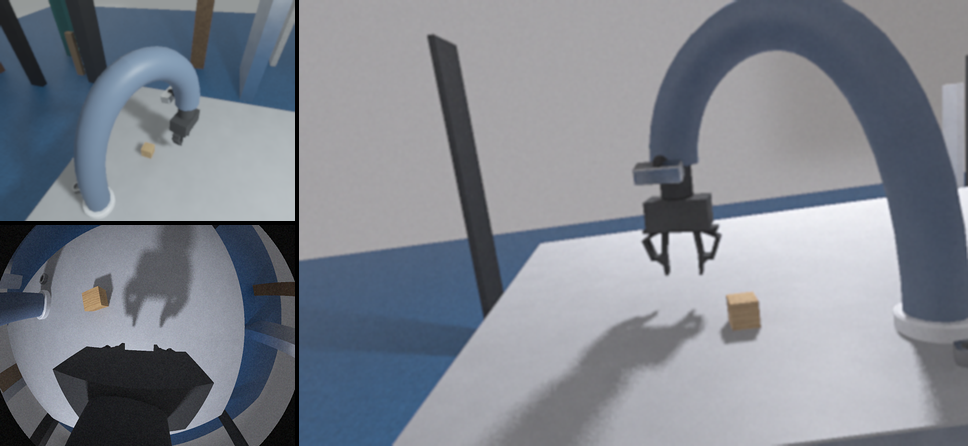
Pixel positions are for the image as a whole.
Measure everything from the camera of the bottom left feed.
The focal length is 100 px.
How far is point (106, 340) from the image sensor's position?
7.85 inches

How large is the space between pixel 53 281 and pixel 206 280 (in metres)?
0.414

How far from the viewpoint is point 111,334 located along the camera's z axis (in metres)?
0.197

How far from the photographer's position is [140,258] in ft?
0.531

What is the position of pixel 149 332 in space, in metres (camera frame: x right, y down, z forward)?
(0.005, -0.006, 0.198)

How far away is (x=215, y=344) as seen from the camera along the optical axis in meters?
0.210

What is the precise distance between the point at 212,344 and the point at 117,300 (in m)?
0.247

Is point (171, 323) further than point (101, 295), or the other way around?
point (171, 323)

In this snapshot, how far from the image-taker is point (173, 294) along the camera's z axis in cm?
18.2

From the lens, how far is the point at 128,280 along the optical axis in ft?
0.568

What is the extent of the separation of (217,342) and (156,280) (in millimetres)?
212

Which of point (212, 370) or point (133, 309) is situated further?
point (212, 370)

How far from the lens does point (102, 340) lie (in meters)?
0.200

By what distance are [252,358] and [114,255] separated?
7.587ft

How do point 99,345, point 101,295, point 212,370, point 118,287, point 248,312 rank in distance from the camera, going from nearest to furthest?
point 101,295 < point 118,287 < point 99,345 < point 212,370 < point 248,312

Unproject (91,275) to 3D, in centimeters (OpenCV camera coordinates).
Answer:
(-12.6, -13.5, 16.5)

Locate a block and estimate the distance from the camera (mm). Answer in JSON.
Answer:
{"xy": [95, 299], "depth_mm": 145}

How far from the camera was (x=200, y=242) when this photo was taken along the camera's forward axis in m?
0.146
